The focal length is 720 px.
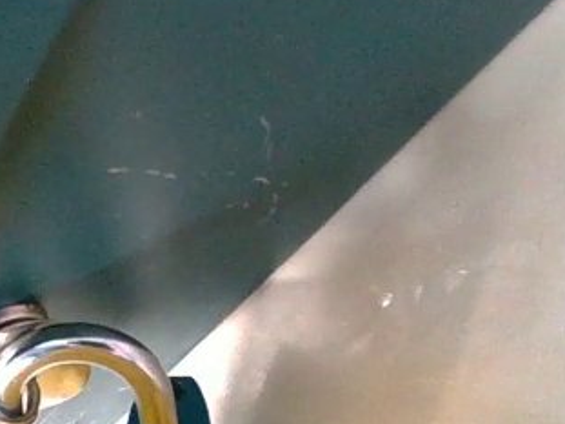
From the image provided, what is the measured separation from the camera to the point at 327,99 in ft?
0.25

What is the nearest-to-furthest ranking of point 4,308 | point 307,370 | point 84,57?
point 84,57, point 4,308, point 307,370

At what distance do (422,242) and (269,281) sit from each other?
0.03 metres

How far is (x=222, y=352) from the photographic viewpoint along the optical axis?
0.378 ft

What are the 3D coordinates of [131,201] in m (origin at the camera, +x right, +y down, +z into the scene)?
(-0.016, -0.001, 0.074)

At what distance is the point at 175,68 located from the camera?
0.201ft

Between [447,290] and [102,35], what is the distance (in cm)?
5.6

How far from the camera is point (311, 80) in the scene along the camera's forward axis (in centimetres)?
7.3

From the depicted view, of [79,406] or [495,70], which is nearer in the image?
[495,70]

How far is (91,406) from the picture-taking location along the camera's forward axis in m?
0.12

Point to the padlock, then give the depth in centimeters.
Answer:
(184, 417), 9.1 centimeters

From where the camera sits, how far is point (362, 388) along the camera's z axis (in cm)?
10.0

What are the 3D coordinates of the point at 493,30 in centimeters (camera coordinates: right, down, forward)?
(2.3, -2.0, 8.3)

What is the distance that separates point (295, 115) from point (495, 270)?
0.03 meters

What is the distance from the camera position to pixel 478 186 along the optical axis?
0.09 meters

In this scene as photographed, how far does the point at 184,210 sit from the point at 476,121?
3.6cm

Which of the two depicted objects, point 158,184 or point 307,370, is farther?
point 307,370

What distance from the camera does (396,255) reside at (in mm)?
96
